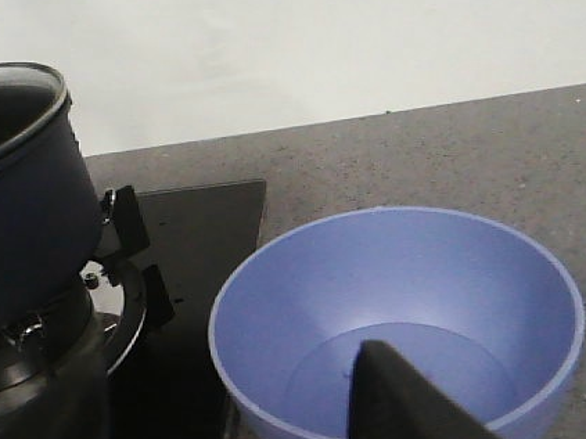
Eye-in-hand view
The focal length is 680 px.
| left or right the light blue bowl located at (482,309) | right |
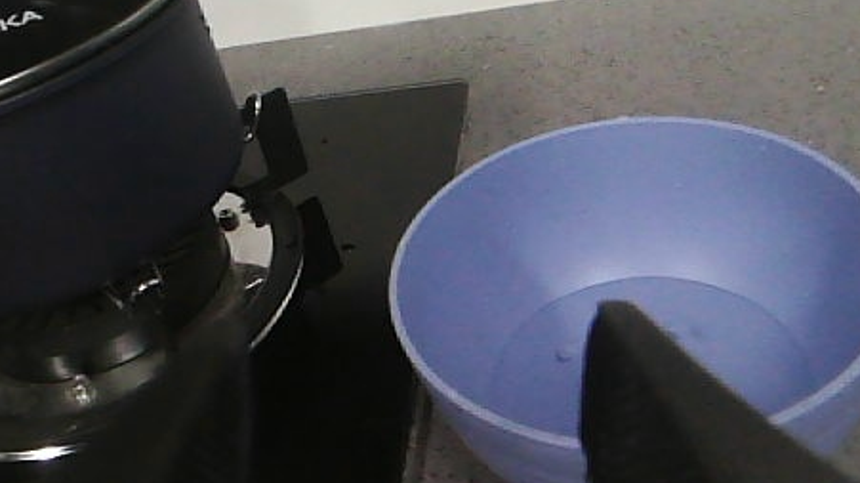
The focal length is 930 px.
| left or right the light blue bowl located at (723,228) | right |
